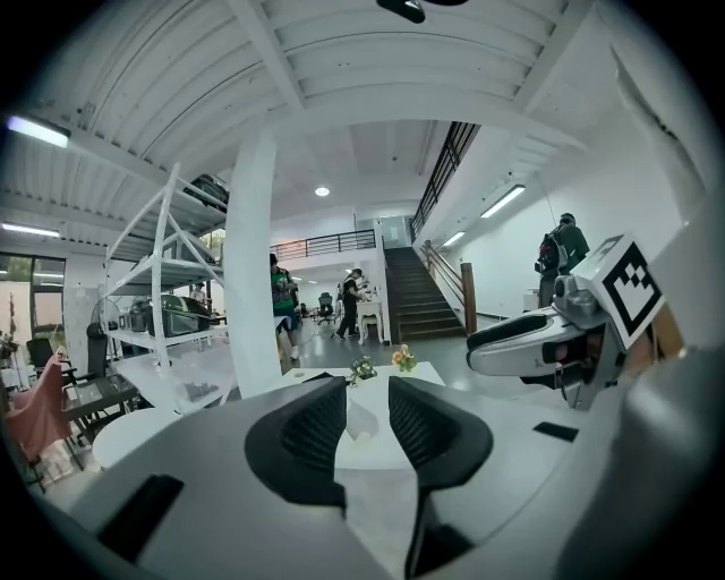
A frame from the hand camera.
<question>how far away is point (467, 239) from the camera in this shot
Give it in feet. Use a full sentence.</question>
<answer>The range from the camera to point (467, 239) is 13.2 ft.</answer>
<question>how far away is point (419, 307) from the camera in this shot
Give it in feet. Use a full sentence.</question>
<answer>The range from the camera to point (419, 307) is 11.2 ft.</answer>
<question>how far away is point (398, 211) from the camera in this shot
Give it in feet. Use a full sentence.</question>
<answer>The range from the camera to point (398, 211) is 18.7 ft.</answer>
